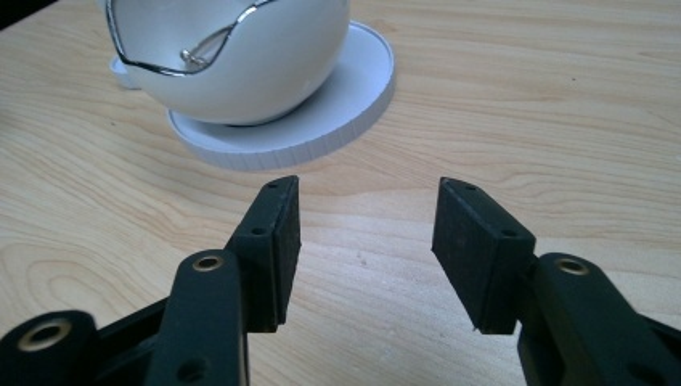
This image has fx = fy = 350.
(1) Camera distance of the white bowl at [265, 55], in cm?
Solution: Roughly 16 cm from the viewpoint.
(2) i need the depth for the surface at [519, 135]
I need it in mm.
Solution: Around 202 mm.
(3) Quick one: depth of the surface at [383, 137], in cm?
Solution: It's 22 cm away.
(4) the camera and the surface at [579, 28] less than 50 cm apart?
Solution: Yes
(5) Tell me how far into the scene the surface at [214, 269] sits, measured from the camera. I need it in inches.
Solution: Roughly 3 in.
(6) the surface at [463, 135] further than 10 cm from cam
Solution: Yes
